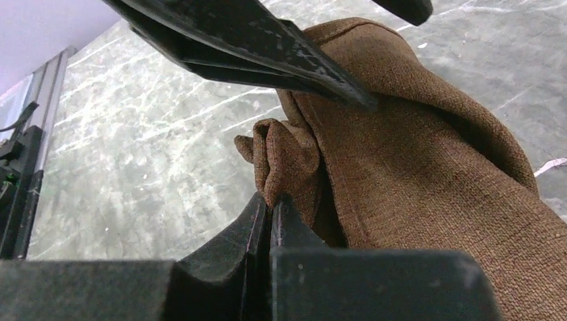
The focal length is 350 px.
The depth at the spot at (x=343, y=143) is 16.6 cm.
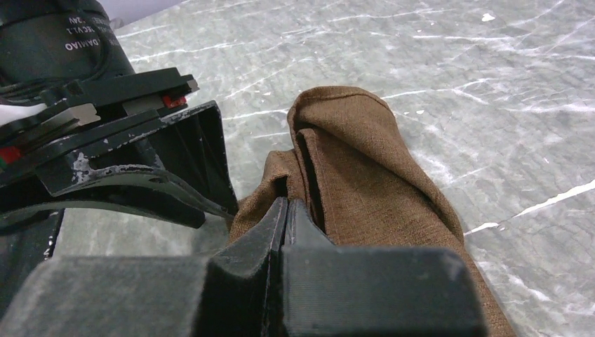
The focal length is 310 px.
The depth at the spot at (x=15, y=134) is 10.8 cm.
